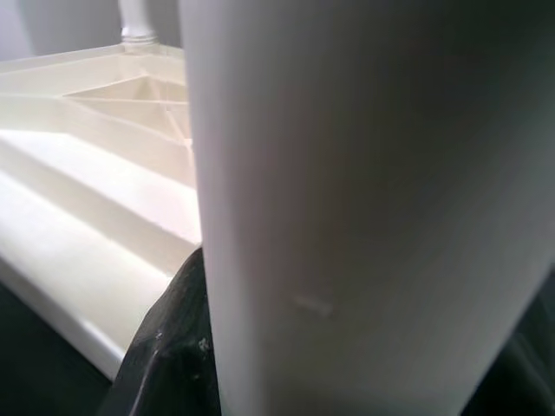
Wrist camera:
Tell me the distance from the viewpoint to pixel (348,85).
Answer:
4.2 cm.
I'm trying to figure out if pixel (218,354) or pixel (357,55) is closer to the camera. Which?
Answer:
Pixel (357,55).
how far pixel (170,302) from pixel (452,168)
Answer:
5.1 cm.
How far from the camera would you say pixel (213,345) is?
Answer:
6.3 cm.
